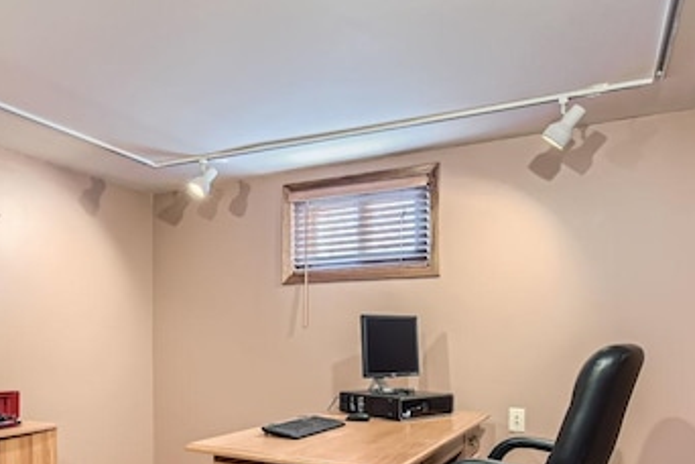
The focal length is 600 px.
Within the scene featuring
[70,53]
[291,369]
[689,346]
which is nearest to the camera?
[70,53]

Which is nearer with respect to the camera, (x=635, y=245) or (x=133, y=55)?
(x=133, y=55)

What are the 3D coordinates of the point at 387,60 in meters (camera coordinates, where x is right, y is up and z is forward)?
(0.13, 0.66, 2.54)

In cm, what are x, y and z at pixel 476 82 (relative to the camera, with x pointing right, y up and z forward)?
(52, 62, 281)

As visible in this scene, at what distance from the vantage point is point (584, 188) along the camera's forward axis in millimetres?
3408

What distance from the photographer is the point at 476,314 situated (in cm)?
350

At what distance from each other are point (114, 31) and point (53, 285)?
6.61 feet

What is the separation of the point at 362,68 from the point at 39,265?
2.29 meters

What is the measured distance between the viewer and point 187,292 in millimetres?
4256

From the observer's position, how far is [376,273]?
12.3 feet

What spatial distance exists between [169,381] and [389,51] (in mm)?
2891

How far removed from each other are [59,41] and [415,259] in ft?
7.46

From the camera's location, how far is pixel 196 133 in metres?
3.23

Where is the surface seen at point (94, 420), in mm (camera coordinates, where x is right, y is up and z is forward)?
(-1695, -1257, 3711)

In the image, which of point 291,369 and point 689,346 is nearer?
point 689,346

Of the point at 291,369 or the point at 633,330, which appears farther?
the point at 291,369

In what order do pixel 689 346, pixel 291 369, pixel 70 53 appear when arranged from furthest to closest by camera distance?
pixel 291 369, pixel 689 346, pixel 70 53

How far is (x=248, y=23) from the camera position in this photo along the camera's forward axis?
2.18m

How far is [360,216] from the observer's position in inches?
153

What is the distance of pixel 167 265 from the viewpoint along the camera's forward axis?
435 cm

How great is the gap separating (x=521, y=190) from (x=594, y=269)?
56 cm

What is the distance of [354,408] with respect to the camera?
2.90m

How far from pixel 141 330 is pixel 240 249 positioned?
0.98m
